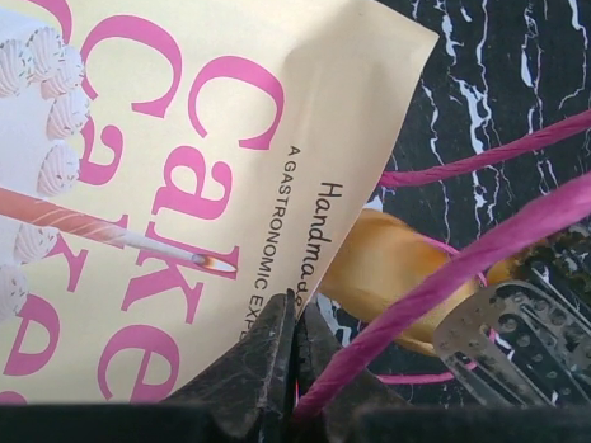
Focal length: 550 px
[request] Out of the surface at 479,218 and the surface at 158,61, which one is the farther away? Reply in plain English.
[reply] The surface at 479,218 is further away.
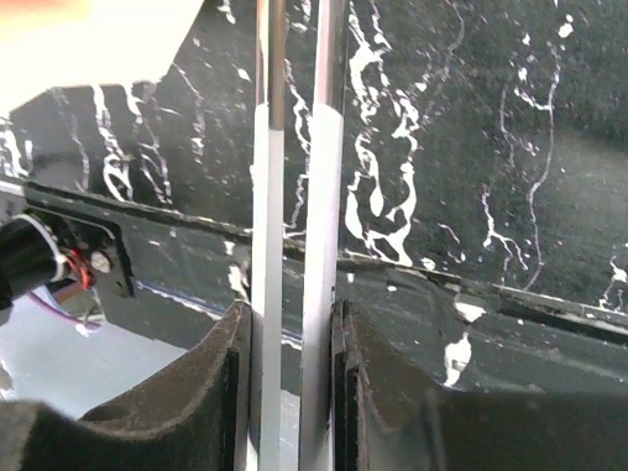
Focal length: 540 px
[request] Out of the surface at 58,123 and the surface at 402,4, which one is the farther away? Reply in plain English.
[reply] The surface at 58,123 is further away.
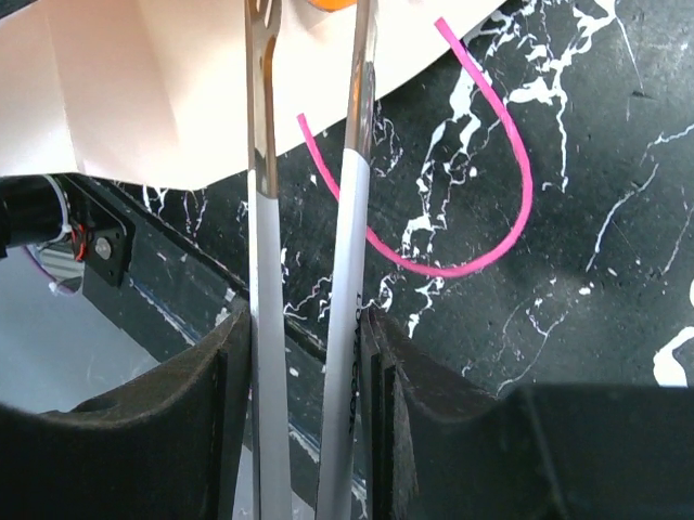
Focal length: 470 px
[request] Out of the surface at 59,360 and the surface at 231,432, which one is the farther away? Reply in plain English.
[reply] The surface at 59,360 is further away.
